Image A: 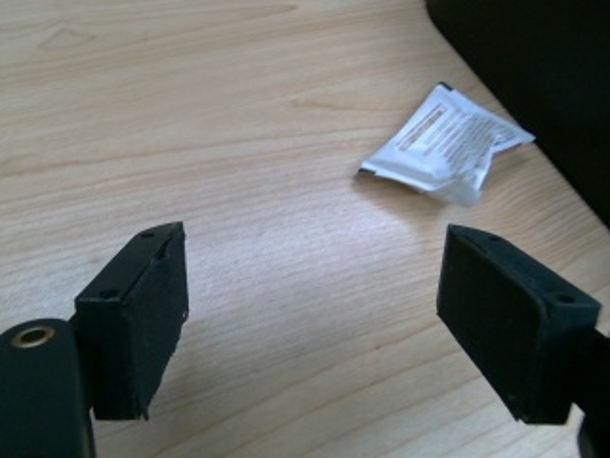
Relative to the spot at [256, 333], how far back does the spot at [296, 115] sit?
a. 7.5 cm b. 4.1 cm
b

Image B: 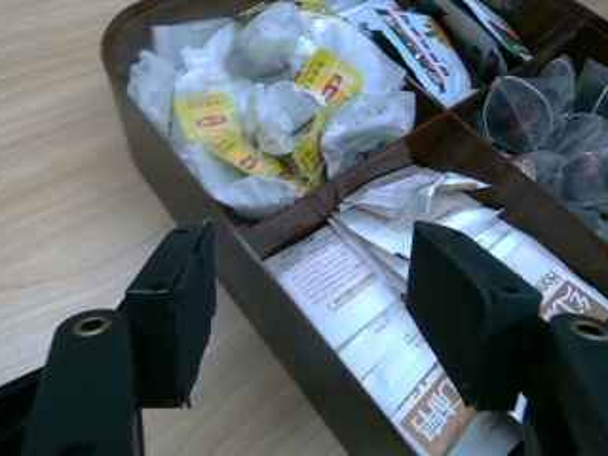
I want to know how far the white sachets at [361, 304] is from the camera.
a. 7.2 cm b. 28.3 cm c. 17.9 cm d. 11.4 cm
c

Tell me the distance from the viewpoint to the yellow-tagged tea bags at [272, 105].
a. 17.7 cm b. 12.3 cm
a

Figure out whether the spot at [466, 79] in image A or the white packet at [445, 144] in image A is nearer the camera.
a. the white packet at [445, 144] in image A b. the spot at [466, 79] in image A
a

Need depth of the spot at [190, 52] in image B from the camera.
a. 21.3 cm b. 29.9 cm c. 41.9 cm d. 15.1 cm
a

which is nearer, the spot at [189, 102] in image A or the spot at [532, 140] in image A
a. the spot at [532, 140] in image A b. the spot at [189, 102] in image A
b

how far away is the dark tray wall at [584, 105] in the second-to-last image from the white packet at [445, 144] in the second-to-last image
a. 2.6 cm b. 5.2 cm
b

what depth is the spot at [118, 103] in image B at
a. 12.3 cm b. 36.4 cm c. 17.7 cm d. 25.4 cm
c

